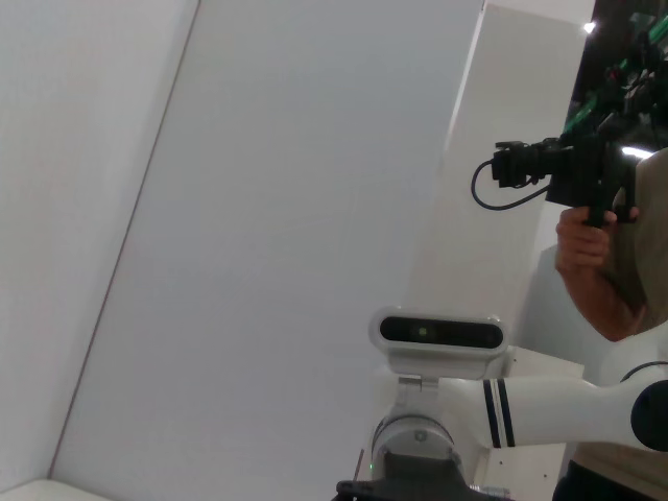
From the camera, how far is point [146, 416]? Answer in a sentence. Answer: As far as I can tell, point [146, 416] is 82.6cm from the camera.
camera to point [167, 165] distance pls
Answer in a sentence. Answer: Point [167, 165] is at a depth of 85.8cm.
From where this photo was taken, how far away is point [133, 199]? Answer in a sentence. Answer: Point [133, 199] has a depth from the camera of 85.0cm.
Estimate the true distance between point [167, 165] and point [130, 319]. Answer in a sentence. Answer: The distance from point [167, 165] to point [130, 319] is 21.1cm.
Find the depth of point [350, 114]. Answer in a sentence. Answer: Point [350, 114] has a depth from the camera of 84.4cm.
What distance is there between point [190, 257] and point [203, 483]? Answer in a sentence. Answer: The estimated distance from point [203, 483] to point [190, 257] is 29.0cm.
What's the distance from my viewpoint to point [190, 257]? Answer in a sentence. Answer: The range from the camera to point [190, 257] is 84.2cm.
